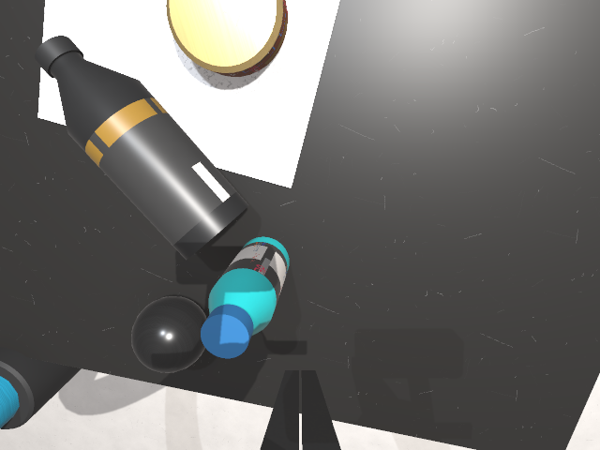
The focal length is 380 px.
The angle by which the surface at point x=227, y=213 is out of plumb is 40°.
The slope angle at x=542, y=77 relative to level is 0°.
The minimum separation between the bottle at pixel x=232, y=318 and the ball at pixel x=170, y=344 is 4.4 cm.
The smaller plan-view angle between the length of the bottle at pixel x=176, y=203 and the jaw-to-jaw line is 50°.
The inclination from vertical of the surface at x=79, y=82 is 55°.
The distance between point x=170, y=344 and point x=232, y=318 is 11.9 cm.
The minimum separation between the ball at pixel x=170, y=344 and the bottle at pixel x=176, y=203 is 4.6 cm.
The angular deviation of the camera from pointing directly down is 16°.
